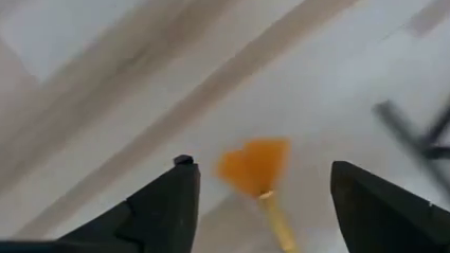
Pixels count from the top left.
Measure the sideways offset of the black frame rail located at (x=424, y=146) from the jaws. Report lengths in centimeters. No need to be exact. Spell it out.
Right by seven centimetres.
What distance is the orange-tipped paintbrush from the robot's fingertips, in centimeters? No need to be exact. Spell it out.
Four centimetres.
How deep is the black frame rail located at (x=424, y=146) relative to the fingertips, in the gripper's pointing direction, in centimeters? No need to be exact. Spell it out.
Four centimetres.
